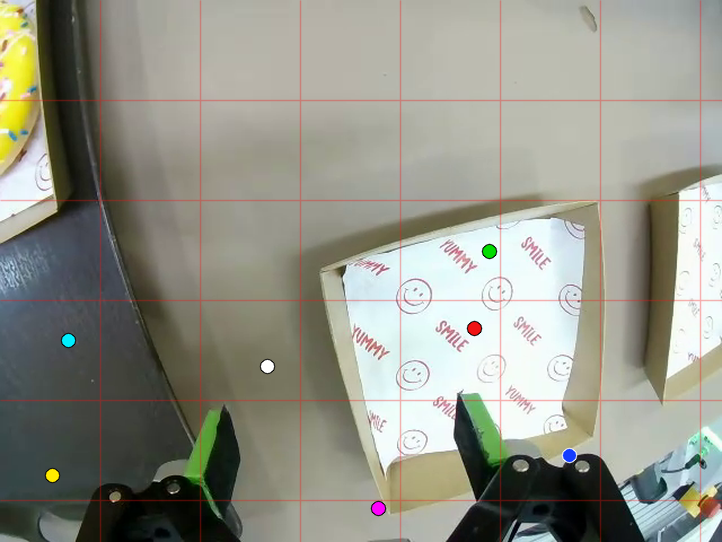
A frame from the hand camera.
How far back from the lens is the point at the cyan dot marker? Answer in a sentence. It's about 0.179 m away.
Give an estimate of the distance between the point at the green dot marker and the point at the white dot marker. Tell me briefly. Roughly 0.126 m in a straight line.
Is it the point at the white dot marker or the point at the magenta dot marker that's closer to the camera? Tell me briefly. Closer: the point at the white dot marker
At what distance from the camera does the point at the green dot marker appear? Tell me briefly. 0.199 m or so.
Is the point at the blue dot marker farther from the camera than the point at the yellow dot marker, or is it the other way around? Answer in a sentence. The point at the blue dot marker is farther.
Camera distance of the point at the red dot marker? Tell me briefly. Close to 0.210 m.
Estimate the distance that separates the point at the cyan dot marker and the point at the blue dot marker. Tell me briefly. Around 0.328 m.
